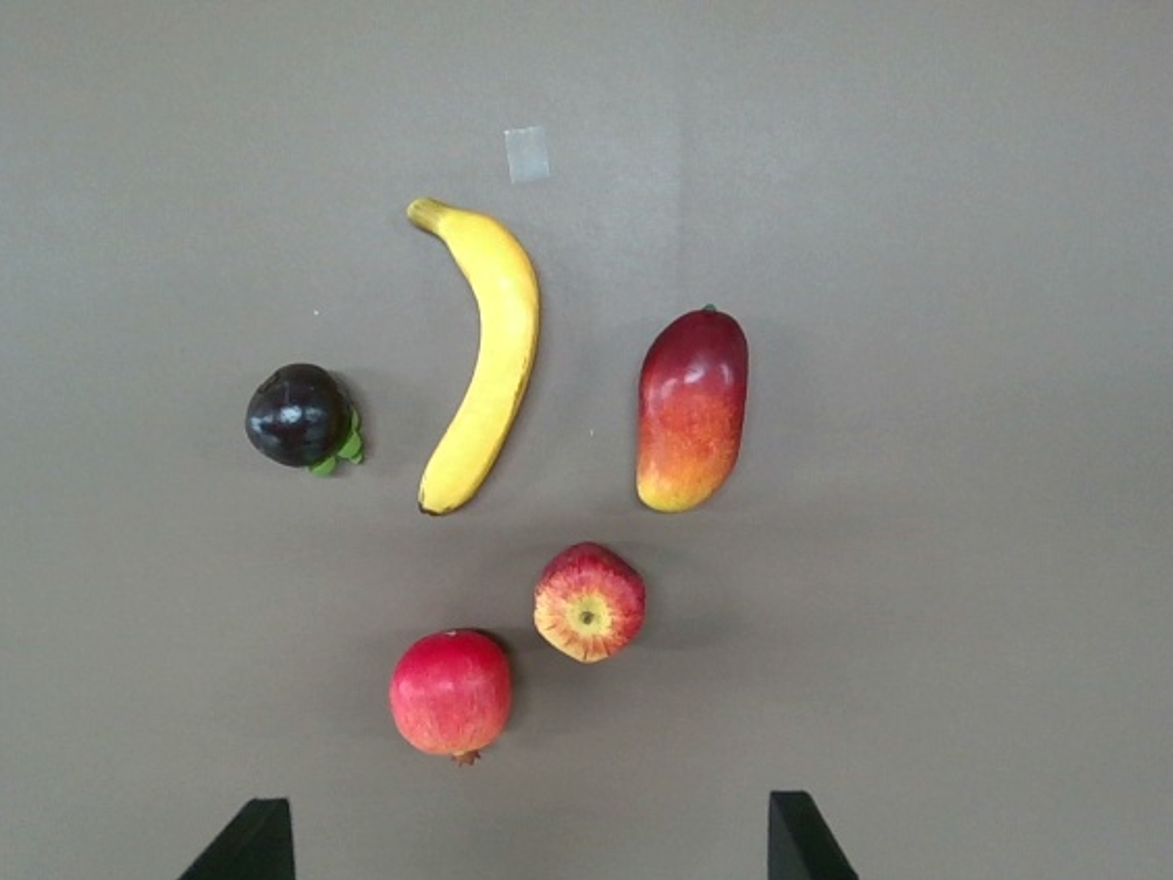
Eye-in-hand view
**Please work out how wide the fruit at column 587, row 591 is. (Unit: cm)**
6.6

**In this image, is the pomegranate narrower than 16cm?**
Yep.

